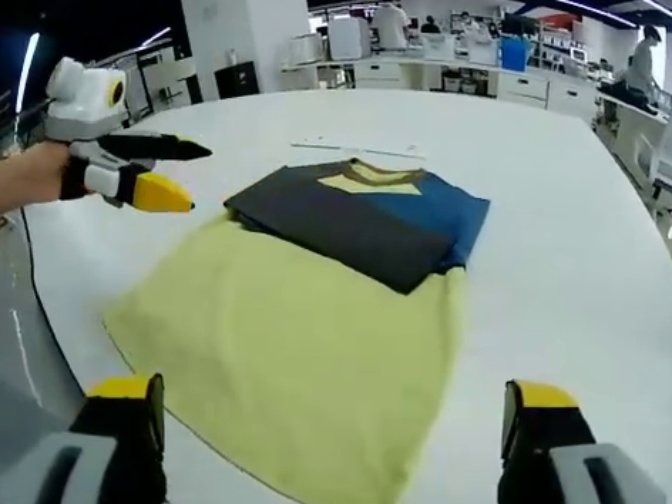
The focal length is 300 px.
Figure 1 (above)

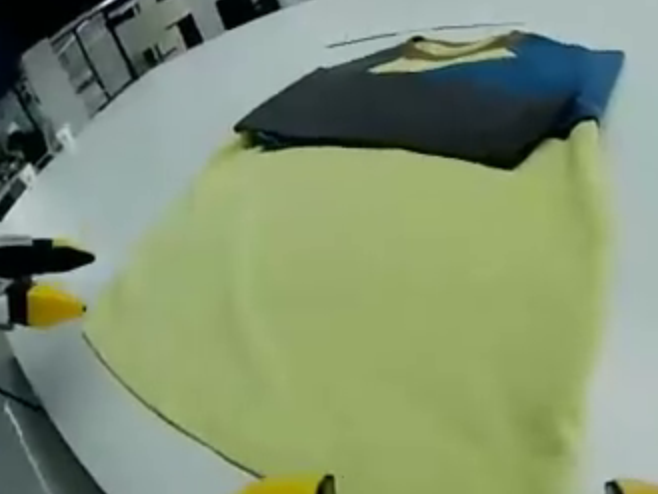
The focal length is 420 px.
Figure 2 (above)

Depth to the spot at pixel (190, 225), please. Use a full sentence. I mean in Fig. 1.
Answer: From the lens, the spot at pixel (190, 225) is about 16.2 in away.
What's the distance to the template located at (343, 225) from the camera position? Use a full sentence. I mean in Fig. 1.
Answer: Looking through the camera, the template located at (343, 225) is about 14.0 in away.
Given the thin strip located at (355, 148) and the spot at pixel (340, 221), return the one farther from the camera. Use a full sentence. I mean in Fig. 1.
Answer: Between the thin strip located at (355, 148) and the spot at pixel (340, 221), the object deeper in the scene is the thin strip located at (355, 148).
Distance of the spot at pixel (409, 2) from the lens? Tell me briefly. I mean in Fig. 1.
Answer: The depth of the spot at pixel (409, 2) is 186.7 in.
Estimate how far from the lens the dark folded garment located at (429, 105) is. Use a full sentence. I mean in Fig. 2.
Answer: Measured from the camera, the dark folded garment located at (429, 105) is 12.2 in away.
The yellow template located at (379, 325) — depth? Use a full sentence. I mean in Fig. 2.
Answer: The camera sees the yellow template located at (379, 325) at a depth of 7.3 in.
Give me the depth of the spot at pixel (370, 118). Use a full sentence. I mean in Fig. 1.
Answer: The spot at pixel (370, 118) lies at roughly 27.5 in from the camera.
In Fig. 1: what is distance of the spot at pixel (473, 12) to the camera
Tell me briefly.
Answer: The depth of the spot at pixel (473, 12) is 167.8 in.
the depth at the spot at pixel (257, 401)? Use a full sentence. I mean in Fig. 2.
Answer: The range from the camera to the spot at pixel (257, 401) is 7.3 in.
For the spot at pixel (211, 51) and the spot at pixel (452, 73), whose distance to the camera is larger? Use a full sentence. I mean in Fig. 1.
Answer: Seen from the camera, of the spot at pixel (211, 51) and the spot at pixel (452, 73) the further one is the spot at pixel (452, 73).
